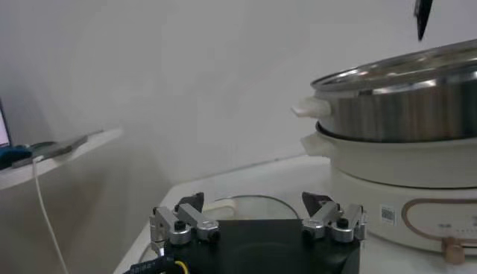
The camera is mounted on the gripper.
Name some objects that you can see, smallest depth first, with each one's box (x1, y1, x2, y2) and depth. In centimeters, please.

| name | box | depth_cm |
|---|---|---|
| stainless steel steamer pot | [294, 39, 477, 143] | 23.7 |
| white electric cooker | [292, 40, 477, 264] | 26.5 |
| laptop | [0, 101, 11, 147] | 65.0 |

